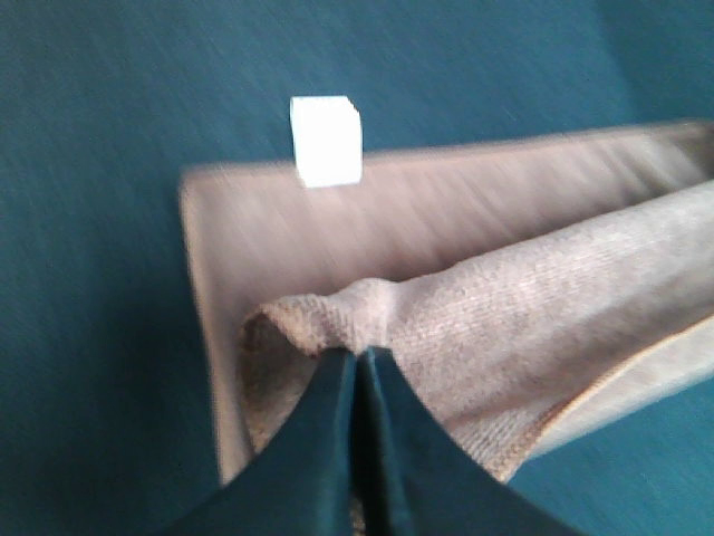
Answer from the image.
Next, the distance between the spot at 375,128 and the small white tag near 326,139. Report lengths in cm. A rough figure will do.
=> Estimated: 3 centimetres.
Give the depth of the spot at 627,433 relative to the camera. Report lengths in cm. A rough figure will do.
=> Approximately 27 centimetres.
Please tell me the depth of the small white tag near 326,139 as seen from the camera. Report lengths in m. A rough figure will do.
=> Around 0.26 metres.
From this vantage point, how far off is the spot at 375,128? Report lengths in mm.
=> The camera is 272 millimetres from the spot at 375,128.
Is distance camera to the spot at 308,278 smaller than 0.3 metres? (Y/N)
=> Y.
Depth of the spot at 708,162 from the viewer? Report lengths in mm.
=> 362 millimetres or so.
